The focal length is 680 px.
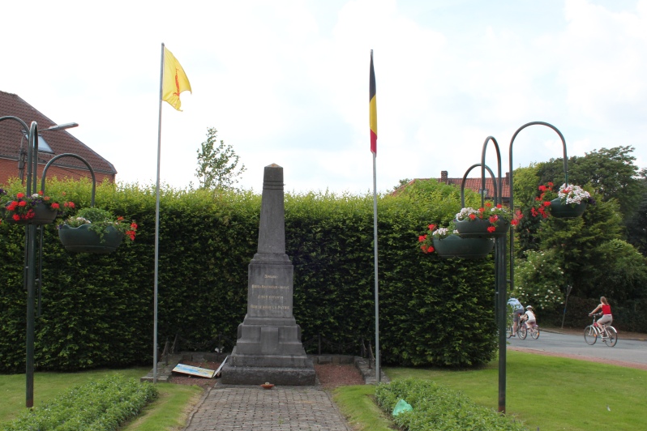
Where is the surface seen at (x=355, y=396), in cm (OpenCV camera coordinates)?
(50, 286, 1070)

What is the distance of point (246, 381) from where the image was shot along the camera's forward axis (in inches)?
471

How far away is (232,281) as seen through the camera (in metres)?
14.5

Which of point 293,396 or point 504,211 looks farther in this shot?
point 293,396

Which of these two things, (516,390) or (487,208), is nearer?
(487,208)

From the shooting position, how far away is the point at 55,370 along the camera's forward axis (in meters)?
13.5

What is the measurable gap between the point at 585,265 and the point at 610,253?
1.49 metres

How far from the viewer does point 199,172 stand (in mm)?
38879

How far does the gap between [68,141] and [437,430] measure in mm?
34148

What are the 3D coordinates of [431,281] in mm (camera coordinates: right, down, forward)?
(2292, 1403, 14452)

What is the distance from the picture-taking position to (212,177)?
126 ft

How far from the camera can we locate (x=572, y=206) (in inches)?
319

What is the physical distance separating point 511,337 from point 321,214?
47.5 ft

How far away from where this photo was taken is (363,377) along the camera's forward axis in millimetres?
12870

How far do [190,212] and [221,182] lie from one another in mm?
24179

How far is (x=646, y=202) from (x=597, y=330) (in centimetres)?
3913

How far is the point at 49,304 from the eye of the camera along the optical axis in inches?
525

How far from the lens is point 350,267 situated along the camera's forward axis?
1460cm

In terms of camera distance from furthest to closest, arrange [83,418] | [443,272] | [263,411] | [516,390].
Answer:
[443,272] > [516,390] > [263,411] > [83,418]

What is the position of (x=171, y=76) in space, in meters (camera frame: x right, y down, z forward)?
(-2.84, -2.60, 12.62)

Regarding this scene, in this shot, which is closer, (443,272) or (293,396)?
(293,396)

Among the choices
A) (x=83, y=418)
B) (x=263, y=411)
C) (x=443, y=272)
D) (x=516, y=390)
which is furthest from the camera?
(x=443, y=272)

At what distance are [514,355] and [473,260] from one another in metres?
4.09
